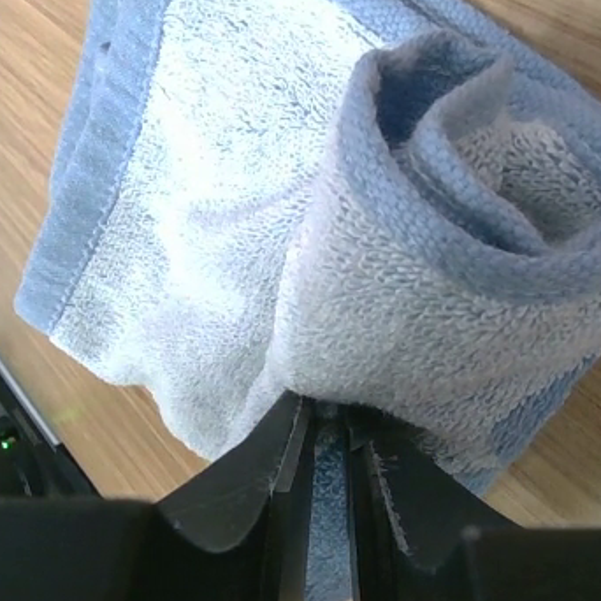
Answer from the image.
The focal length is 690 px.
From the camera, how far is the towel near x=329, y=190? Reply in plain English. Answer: Judging by eye, the towel near x=329, y=190 is 10.1 cm from the camera.
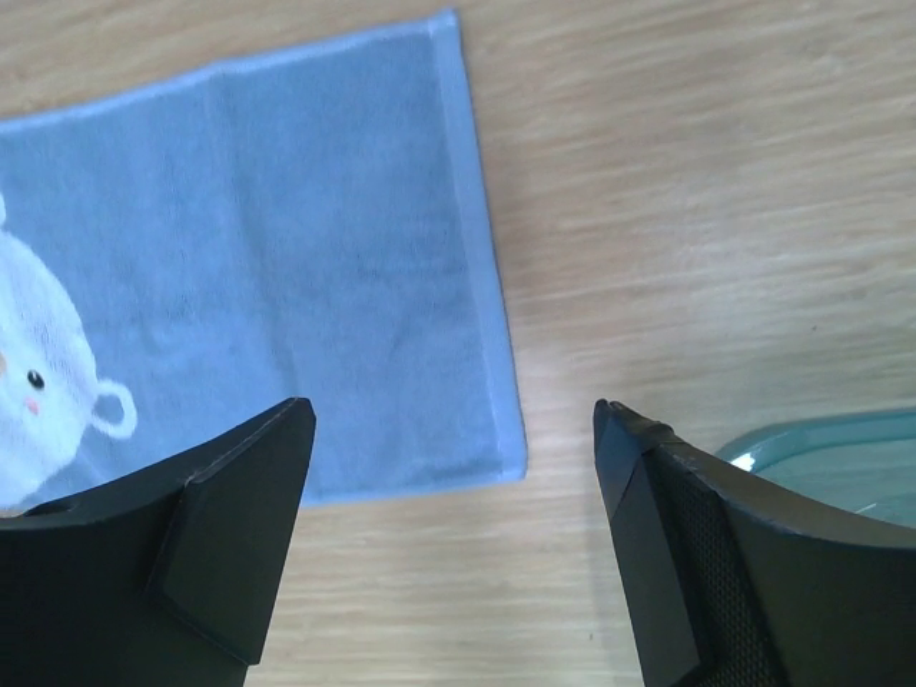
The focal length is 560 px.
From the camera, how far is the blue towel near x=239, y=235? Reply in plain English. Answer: Judging by eye, the blue towel near x=239, y=235 is 31.2 cm from the camera.
